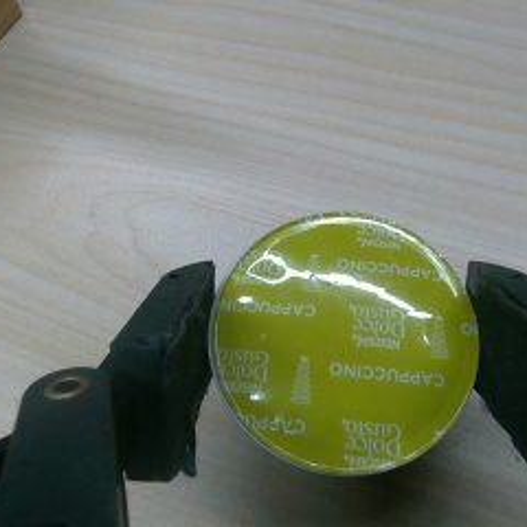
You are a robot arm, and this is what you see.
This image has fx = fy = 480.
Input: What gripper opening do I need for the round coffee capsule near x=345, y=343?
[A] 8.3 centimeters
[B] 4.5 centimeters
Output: [B]
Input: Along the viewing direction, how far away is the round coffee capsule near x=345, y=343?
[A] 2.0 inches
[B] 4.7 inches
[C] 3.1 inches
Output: [C]
